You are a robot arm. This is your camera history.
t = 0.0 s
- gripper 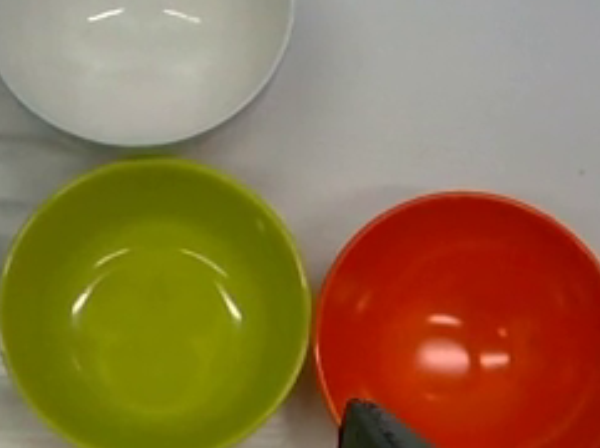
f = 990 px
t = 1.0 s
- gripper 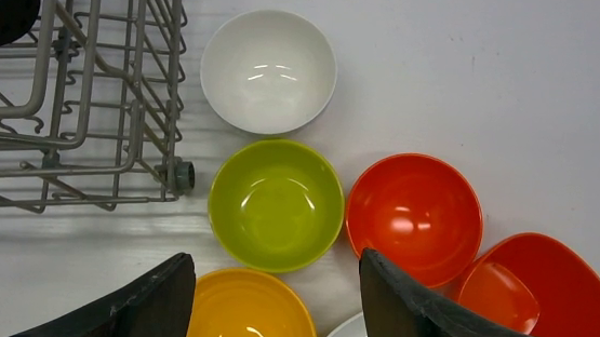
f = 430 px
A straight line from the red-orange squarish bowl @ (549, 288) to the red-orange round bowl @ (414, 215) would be 130 mm long.
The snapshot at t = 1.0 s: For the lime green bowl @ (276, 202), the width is 112 mm.
